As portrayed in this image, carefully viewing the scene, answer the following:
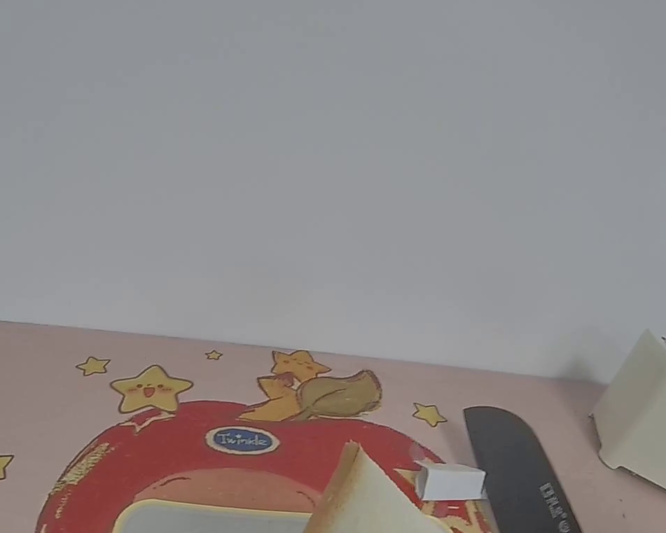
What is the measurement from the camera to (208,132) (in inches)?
15.04

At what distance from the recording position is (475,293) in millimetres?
490

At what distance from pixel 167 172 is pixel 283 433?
30.2 centimetres

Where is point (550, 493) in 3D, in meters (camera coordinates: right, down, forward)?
(0.175, 0.164, 0.227)

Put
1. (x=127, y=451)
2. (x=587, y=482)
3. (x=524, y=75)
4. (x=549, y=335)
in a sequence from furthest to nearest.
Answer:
(x=549, y=335) → (x=524, y=75) → (x=587, y=482) → (x=127, y=451)

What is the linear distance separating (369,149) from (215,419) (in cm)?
32.7

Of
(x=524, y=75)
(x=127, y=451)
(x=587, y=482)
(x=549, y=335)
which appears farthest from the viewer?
(x=549, y=335)

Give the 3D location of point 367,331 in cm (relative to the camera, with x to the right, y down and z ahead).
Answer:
(4.6, 8.4, 48.2)

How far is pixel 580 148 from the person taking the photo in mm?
450

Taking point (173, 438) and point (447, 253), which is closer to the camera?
point (173, 438)

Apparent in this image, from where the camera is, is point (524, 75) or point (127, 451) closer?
point (127, 451)

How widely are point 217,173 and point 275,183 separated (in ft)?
0.209

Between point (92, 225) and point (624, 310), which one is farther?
point (624, 310)

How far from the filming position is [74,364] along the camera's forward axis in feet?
1.131

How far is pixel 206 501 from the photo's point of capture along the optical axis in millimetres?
226

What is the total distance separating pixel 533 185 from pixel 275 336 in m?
0.384

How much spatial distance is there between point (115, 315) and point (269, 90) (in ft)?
1.054

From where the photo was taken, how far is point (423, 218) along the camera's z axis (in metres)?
0.448

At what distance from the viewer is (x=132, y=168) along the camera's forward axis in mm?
377

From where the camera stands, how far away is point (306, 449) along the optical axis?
30.4cm

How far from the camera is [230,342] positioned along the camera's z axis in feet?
1.495

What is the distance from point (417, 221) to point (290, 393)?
249 millimetres

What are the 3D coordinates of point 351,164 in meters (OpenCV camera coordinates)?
(0.021, -0.113, 0.418)
